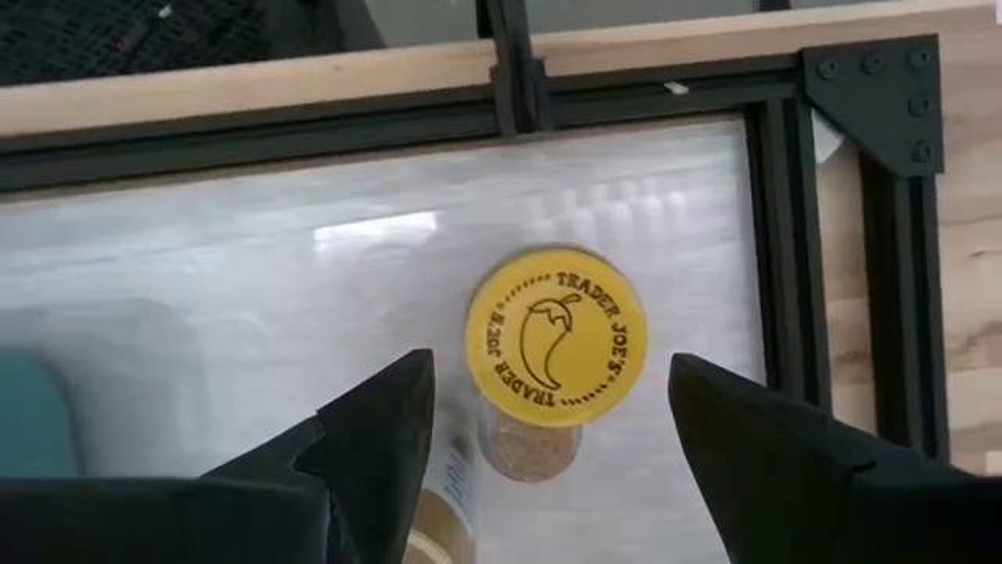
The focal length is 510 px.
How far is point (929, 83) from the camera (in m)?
0.219
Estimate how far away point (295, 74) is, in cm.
22.7
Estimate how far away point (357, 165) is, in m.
0.232
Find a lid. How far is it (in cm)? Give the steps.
Pixel: (555, 318)
Opposite edges: (465, 336), (645, 336)
Size in the image = 645 - 465 = 180 px
Real size ~ 4.7 cm
Distance = focal length * real size / size in the image = 510 * 4.7 / 180 = 13.3 cm
